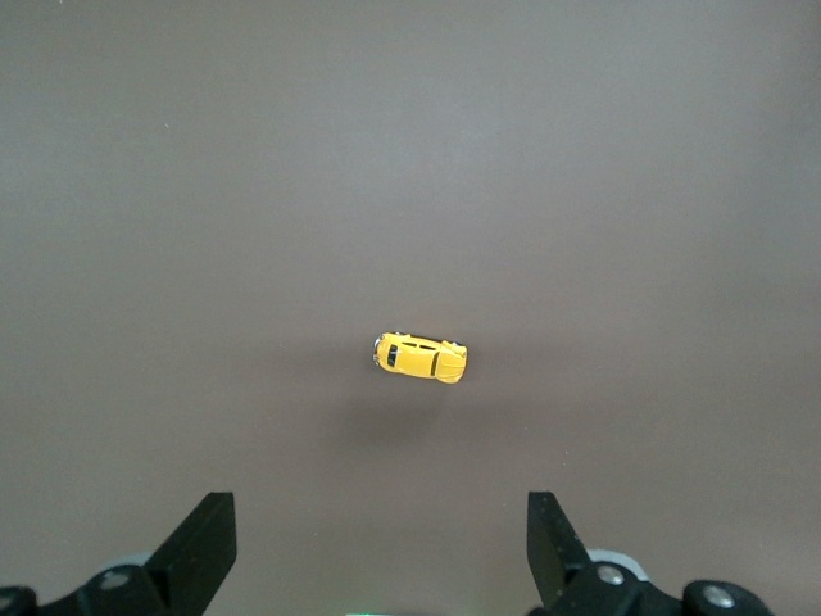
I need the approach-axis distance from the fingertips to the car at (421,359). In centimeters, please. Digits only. 40.9
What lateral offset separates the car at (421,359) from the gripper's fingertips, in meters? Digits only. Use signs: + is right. 0.018
